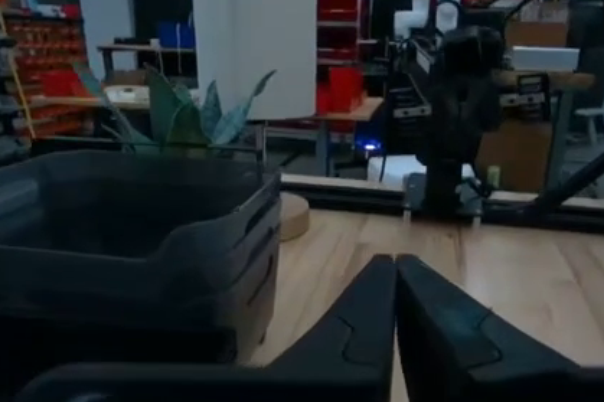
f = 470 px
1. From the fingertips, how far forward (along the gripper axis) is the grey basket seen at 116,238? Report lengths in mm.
308
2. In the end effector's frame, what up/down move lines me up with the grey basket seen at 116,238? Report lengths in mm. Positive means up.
-132
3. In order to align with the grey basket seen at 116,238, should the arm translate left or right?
left
